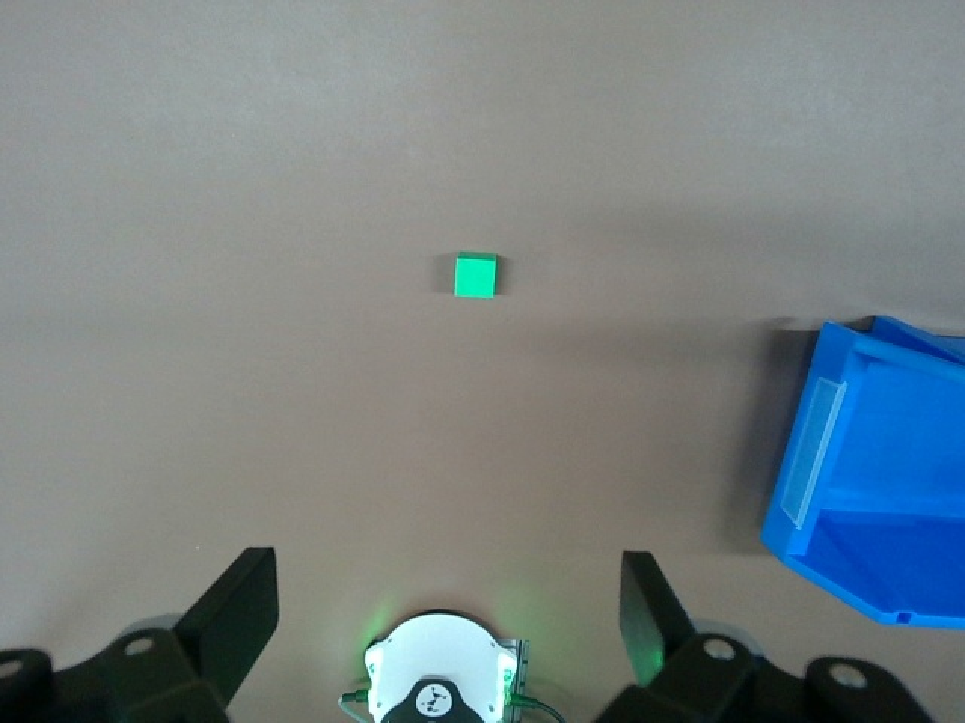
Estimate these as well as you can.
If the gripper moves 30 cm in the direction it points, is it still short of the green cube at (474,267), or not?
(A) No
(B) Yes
B
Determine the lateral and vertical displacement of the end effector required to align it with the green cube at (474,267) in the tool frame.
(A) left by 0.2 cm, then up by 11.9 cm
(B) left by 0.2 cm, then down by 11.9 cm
A
